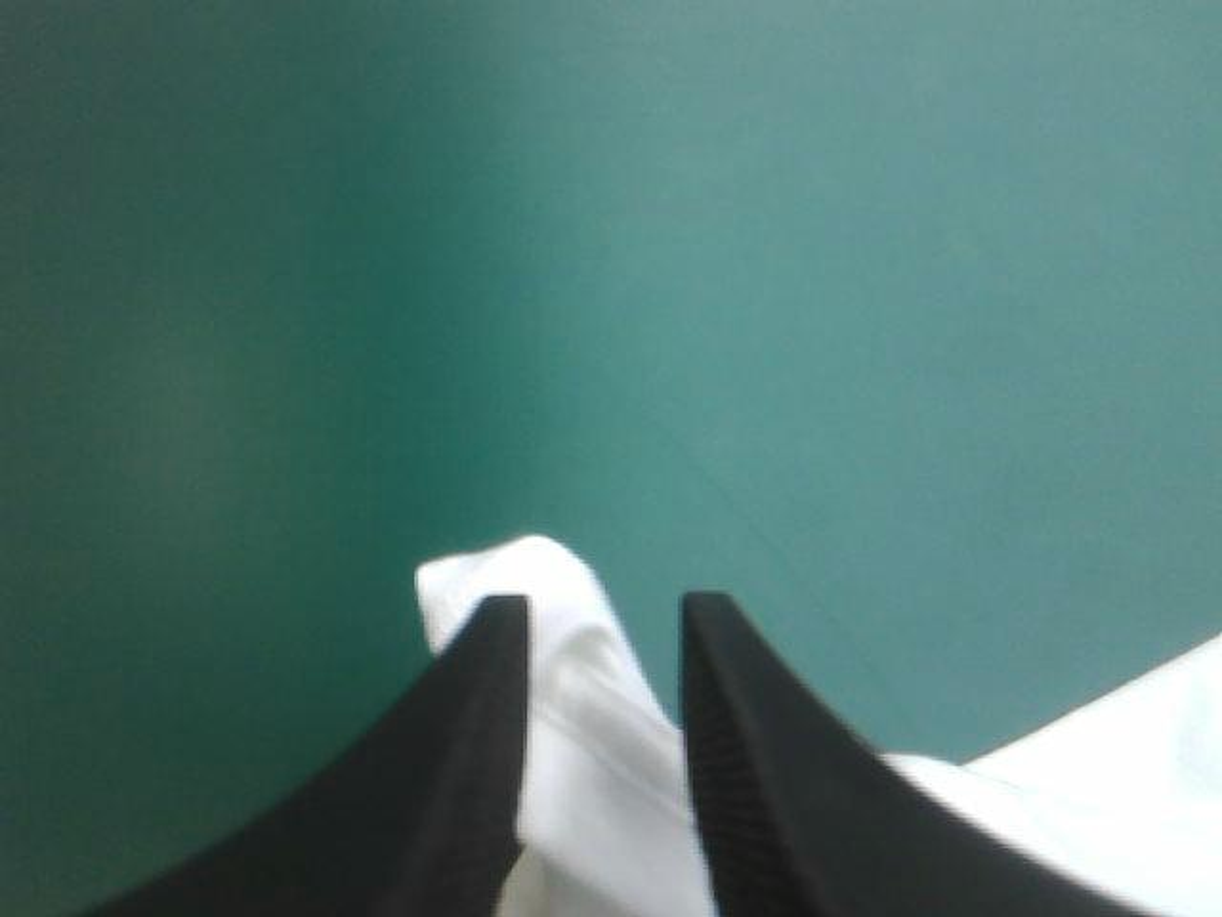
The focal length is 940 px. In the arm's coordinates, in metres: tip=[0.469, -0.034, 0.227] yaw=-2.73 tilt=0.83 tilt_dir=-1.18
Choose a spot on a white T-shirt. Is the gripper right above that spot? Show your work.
White T-shirt: pixel (594, 784)
Spot straight below the gripper: (610, 772)
Error right in the picture ~ -0.004 m
Error up in the picture ~ -0.002 m
Picture right, in the arm's axes = (cos(yaw), sin(yaw)) = (cos(-2.73), sin(-2.73)) = (-0.916, -0.400)
Picture up, in the arm's axes = (-sin(yaw), cos(yaw)) = (0.400, -0.916)
Move = error right * picture right + error up * picture up = -0.004 * (-0.916, -0.400) + (-0.002) * (0.400, -0.916) = (0.003, 0.003) m
Goal = tip + move = (0.469, -0.034) + (0.003, 0.003) = (0.472, -0.031) m
Distance to move = sqrt(0.003**2 + 0.003**2) = 0.004 m
Lined up (within 0.02 m)? 0.004 < 0.02, so yes
